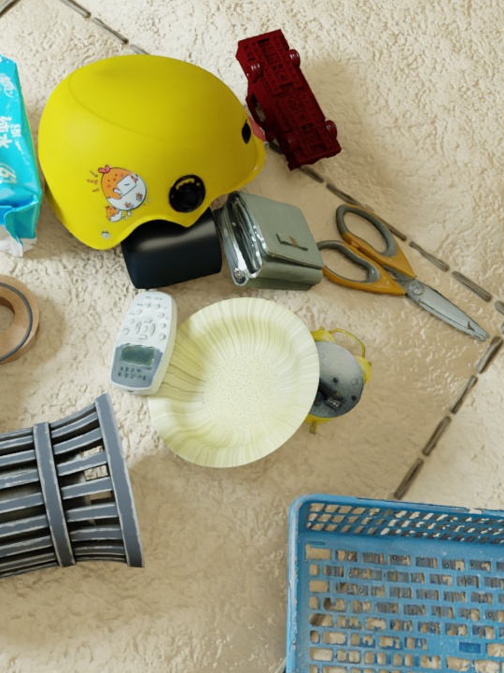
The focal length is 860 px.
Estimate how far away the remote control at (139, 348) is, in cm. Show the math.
Opposite edges: (157, 290), (131, 393)
Actual size parallel to the image plane ≈ 11.2 cm
Size in the image = √((157 − 131)² + (393 − 290)²) = 106 px
Distance from the camera = focal length × actual size / size in the image = 860 × 11.2 / 106 = 90.9 cm
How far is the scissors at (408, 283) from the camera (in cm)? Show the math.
Opposite edges: (320, 248), (486, 332)
Actual size parallel to the image plane ≈ 21.1 cm
Size in the image = √((486 − 320)² + (332 − 248)²) = 186 px
Distance from the camera = focal length × actual size / size in the image = 860 × 21.1 / 186 = 97.6 cm
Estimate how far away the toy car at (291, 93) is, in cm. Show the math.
Opposite edges: (249, 37), (314, 163)
Actual size parallel to the image plane ≈ 16.6 cm
Size in the image = √((314 − 249)² + (163 − 37)²) = 142 px
Distance from the camera = focal length × actual size / size in the image = 860 × 16.6 / 142 = 100.5 cm
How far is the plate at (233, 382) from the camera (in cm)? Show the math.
Opposite edges: (149, 396), (315, 396)
Actual size parallel to the image plane ≈ 17.1 cm
Size in the image = 315 − 149 = 166 px
Distance from the camera = focal length × actual size / size in the image = 860 × 17.1 / 166 = 88.6 cm
